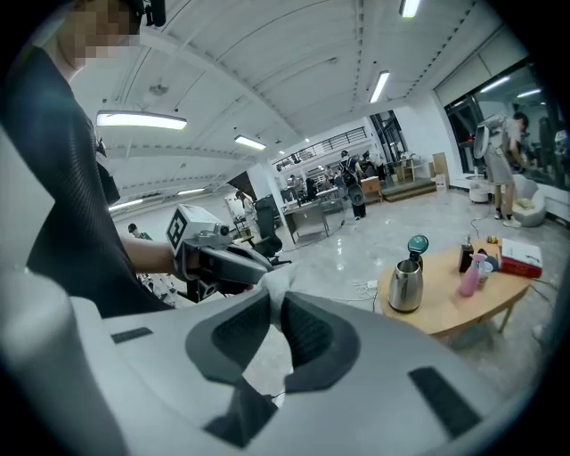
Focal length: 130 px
Is the spot at pixel <373, 227> more distant from the camera than 1 m? Return a boolean. Answer: true
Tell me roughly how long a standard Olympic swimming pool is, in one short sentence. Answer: An Olympic swimming pool is 50 metres long.
Give the depth of the spot @ <278, 283> relative to the camera. Answer: 0.11 m
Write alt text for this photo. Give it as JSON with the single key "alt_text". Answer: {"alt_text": "Fisheye view over a gripper in a large white workshop, with a person close by on the left, a wooden table of household items on the right and other people in the background."}
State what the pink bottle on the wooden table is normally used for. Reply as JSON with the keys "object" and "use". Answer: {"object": "pink bottle", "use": "holding and dispensing liquid"}
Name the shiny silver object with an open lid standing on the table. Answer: A metal electric kettle
